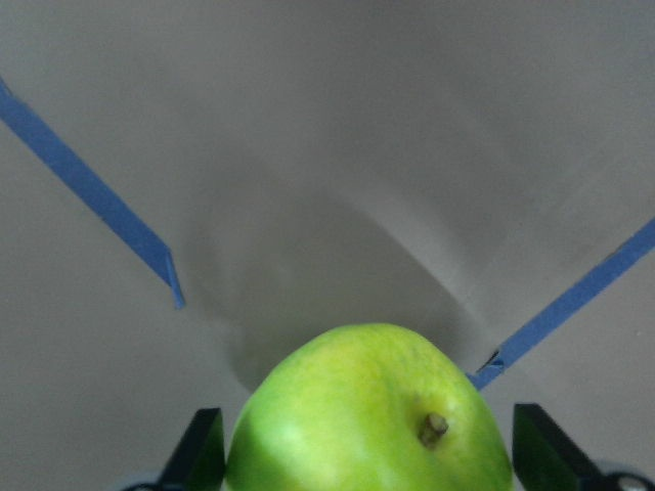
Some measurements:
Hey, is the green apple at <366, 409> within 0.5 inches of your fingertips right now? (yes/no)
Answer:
no
